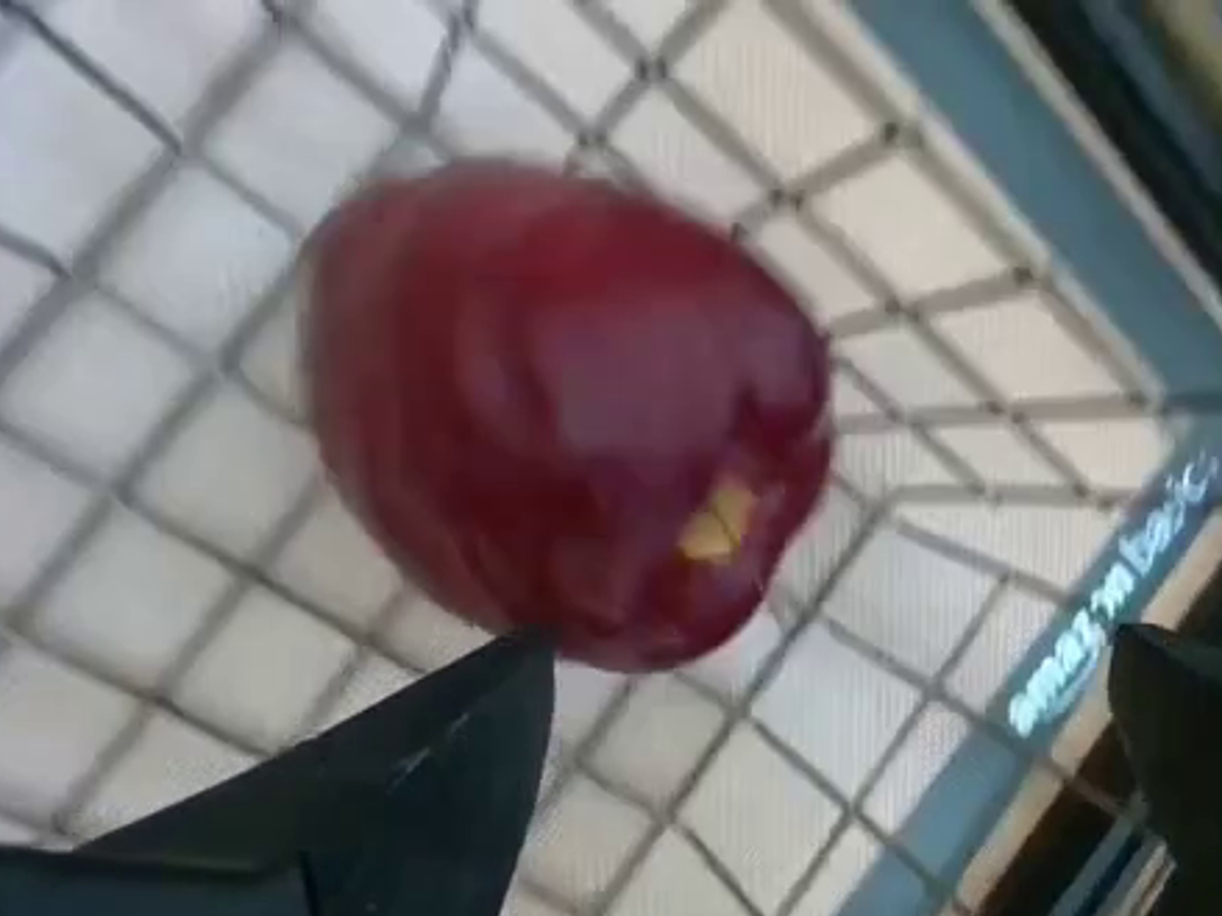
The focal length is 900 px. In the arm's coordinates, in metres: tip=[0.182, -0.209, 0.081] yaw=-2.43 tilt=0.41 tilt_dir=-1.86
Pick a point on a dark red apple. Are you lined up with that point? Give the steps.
Dark red apple: at (569, 360)
Spot straight below the gripper: (767, 614)
Error right in the image ≈ -0.029 m
Error up in the image ≈ 0.035 m
Image right, in the arm's axes = (cos(yaw), sin(yaw)) = (cos(-2.43), sin(-2.43)) = (-0.757, -0.653)
Image up, in the arm's axes = (-sin(yaw), cos(yaw)) = (0.653, -0.757)
Move = error right · image right + error up · image up = -0.029 · (-0.757, -0.653) + 0.035 · (0.653, -0.757) = (0.045, -0.008) m
New position = tip + move = (0.182, -0.209) + (0.045, -0.008) = (0.227, -0.217) m
Distance to move = √(0.045² + (-0.008)²) = 0.046 m
Lined up (within 0.02 m)? 0.046 ≥ 0.02, so no
